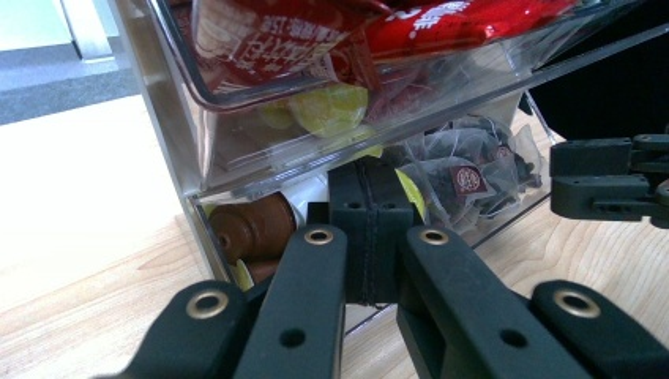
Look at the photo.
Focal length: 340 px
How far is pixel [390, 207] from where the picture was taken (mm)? 92
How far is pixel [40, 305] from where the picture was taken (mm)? 227
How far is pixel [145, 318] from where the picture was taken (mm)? 231
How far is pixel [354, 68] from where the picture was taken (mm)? 71
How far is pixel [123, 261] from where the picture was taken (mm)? 254
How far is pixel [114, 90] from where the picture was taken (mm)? 1413
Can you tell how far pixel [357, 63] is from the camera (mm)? 69
